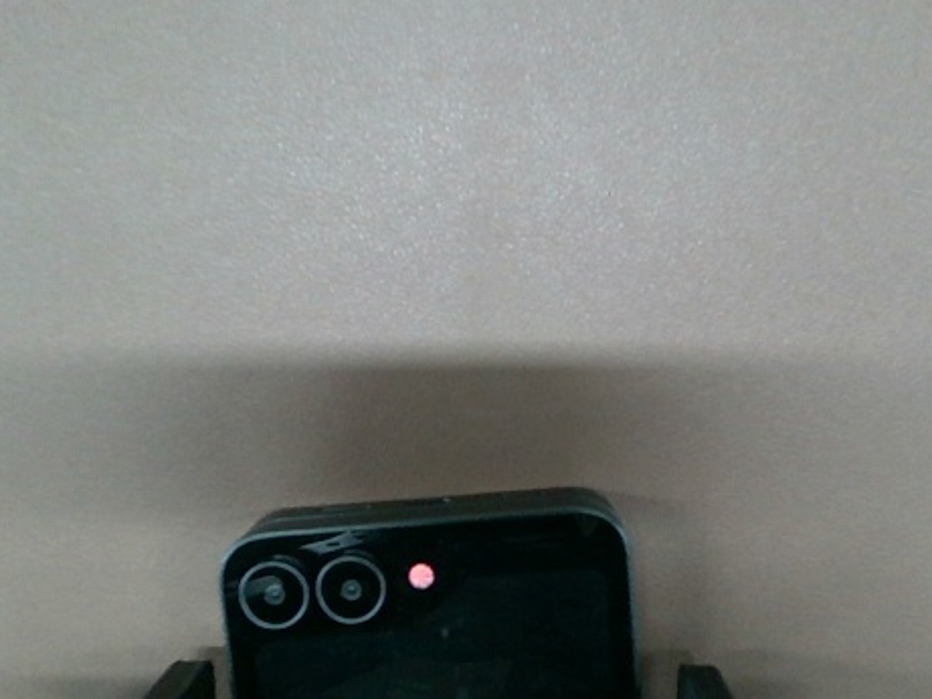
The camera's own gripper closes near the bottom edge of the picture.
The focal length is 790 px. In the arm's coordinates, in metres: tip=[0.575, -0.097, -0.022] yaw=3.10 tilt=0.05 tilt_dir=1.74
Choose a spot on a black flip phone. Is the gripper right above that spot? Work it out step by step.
Black flip phone: at (435, 689)
Spot straight below the gripper: (448, 682)
Error right in the image ~ -0.001 m
Error up in the image ~ 0.016 m
Image right, in the arm's axes = (cos(yaw), sin(yaw)) = (cos(3.10), sin(3.10)) = (-0.999, 0.042)
Image up, in the arm's axes = (-sin(yaw), cos(yaw)) = (-0.042, -0.999)
Move = error right * image right + error up * image up = -0.001 * (-0.999, 0.042) + 0.016 * (-0.042, -0.999) = (0.000, -0.016) m
Target = tip + move = (0.575, -0.097) + (0.000, -0.016) = (0.575, -0.113) m
Length of the move = sqrt(0.000**2 + (-0.016)**2) = 0.016 m
Lined up (within 0.02 m)? 0.016 < 0.02, so yes
